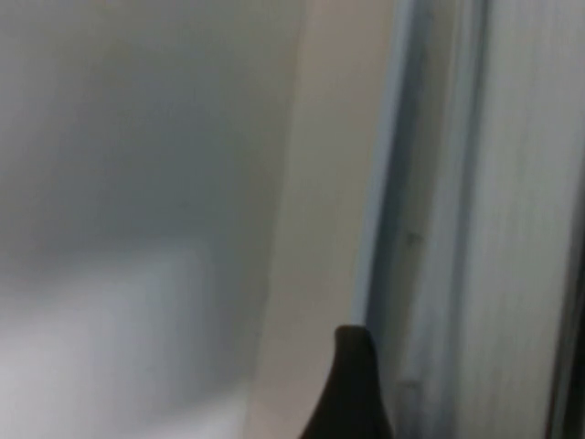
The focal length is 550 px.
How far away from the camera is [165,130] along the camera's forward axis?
13.5 cm

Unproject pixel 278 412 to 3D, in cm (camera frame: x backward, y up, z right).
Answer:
(-18.1, -6.1, -0.4)

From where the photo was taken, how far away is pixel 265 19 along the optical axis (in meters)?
0.163

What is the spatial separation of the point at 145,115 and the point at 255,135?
0.146ft

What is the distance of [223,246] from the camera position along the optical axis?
16.2 centimetres

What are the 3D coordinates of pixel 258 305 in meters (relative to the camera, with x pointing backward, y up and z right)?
(-0.182, -0.026, -0.010)

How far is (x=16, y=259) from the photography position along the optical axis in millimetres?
105

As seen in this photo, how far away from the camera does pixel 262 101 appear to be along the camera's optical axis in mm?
167

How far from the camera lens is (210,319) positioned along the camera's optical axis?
16.2 centimetres

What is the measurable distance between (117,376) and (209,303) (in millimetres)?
36

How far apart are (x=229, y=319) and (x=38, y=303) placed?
0.069 m

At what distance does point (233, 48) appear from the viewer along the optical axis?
0.501 ft

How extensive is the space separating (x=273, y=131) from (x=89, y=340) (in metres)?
0.085

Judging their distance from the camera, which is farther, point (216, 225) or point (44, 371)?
point (216, 225)

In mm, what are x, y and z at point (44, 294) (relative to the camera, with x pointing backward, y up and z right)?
(-111, -14, -49)

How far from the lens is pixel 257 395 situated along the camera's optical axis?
186 millimetres

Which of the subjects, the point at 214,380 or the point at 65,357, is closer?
the point at 65,357

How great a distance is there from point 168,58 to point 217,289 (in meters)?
0.066

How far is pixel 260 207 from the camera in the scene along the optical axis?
0.575ft

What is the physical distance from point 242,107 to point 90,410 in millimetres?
89
